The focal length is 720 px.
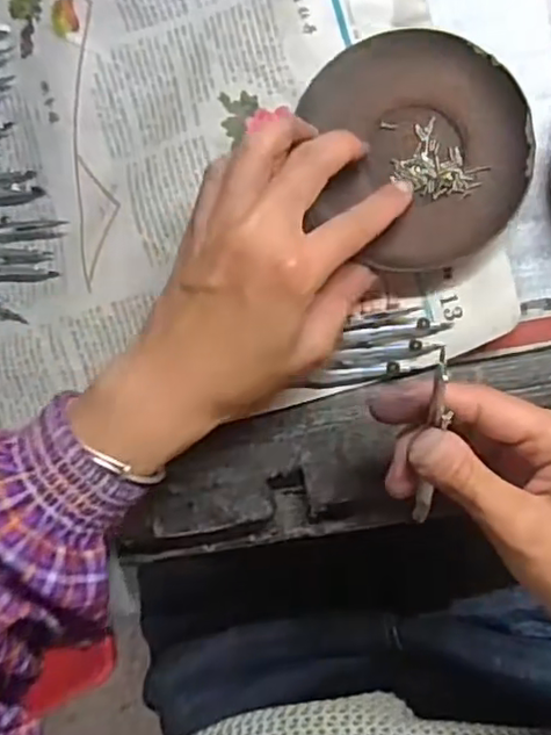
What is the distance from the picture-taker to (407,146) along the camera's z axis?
34.4cm

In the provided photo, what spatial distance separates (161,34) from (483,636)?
39.2 centimetres

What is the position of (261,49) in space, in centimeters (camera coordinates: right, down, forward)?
(-0.6, -16.4, 36.0)

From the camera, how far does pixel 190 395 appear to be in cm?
31.1

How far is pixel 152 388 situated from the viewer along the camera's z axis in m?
0.311

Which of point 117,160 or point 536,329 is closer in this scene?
point 536,329

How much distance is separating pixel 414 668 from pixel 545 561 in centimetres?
21.0

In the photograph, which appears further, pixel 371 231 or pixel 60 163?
pixel 60 163

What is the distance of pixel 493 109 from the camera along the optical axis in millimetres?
327

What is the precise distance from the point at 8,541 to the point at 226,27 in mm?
261

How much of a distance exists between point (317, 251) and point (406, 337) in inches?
3.12

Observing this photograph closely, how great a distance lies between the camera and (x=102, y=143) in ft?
1.273

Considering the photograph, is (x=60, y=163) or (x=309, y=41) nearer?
(x=309, y=41)

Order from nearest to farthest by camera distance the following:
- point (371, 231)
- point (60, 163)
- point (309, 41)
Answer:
point (371, 231)
point (309, 41)
point (60, 163)

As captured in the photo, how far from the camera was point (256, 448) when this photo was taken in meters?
0.358

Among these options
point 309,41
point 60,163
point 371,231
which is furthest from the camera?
point 60,163

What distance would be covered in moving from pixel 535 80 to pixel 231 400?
0.708 feet

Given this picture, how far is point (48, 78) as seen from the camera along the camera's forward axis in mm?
394

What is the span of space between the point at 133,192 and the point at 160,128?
36 mm

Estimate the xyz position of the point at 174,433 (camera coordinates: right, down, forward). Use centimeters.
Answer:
(-3.9, 2.6, 31.4)

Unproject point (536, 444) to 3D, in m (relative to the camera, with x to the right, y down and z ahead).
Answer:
(0.102, 0.029, 0.267)

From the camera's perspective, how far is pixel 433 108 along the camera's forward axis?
0.340m

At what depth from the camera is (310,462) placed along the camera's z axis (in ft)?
1.146
